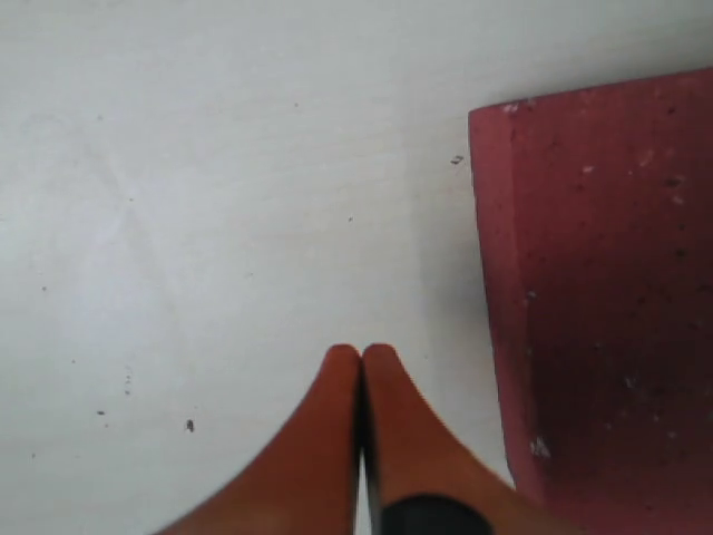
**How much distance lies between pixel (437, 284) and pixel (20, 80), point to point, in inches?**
6

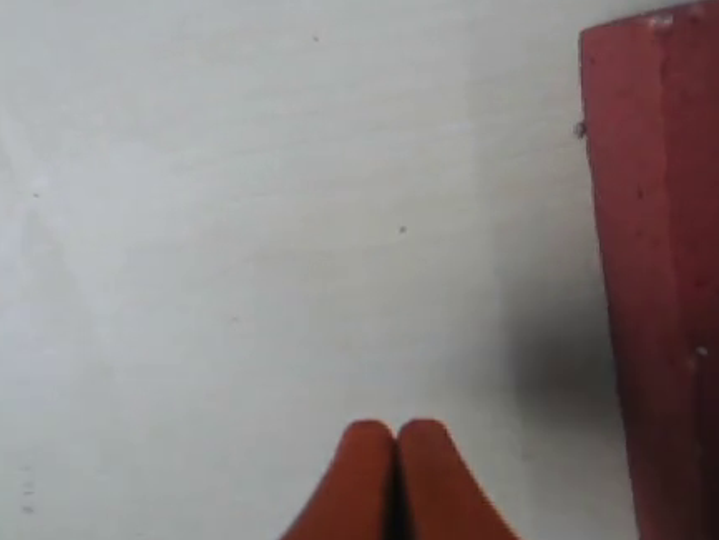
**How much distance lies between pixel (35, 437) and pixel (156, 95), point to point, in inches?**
3

